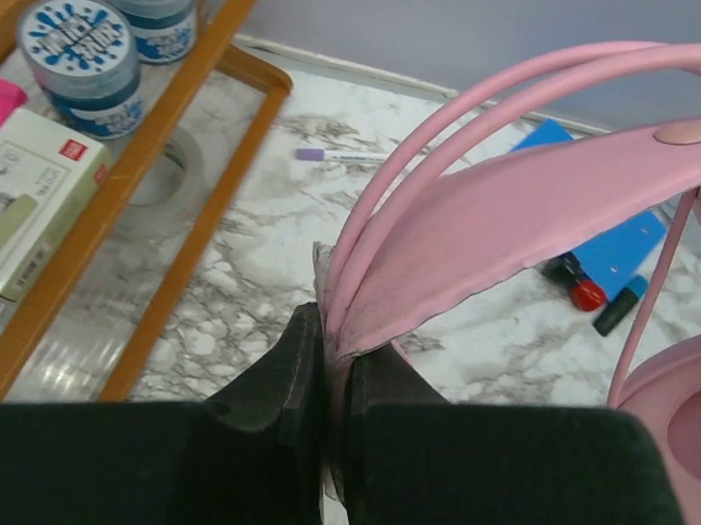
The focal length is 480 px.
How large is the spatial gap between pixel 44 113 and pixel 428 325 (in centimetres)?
40.5

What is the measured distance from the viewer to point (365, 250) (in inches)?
4.35

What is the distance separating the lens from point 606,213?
0.094m

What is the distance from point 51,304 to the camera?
1.011 ft

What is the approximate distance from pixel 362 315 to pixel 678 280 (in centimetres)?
72.2

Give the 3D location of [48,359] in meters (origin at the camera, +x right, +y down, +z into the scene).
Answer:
(-0.271, 0.087, 0.437)

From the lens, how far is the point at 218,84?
22.08 inches

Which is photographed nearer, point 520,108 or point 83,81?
point 520,108

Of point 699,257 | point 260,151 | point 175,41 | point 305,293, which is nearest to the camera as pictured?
point 175,41

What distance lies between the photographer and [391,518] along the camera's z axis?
29mm

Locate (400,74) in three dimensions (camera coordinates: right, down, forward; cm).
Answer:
(6.7, -25.1, 63.8)

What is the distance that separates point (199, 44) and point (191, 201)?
143 mm

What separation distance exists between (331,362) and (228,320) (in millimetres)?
403

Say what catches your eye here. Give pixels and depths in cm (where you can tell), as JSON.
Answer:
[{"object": "band", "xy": [520, 207]}, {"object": "box", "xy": [22, 207], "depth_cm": 29.2}]

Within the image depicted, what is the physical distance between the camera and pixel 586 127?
705mm

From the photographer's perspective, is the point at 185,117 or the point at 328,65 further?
the point at 328,65

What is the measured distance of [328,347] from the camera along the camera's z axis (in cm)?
11.0

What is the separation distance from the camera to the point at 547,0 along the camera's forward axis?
506 millimetres
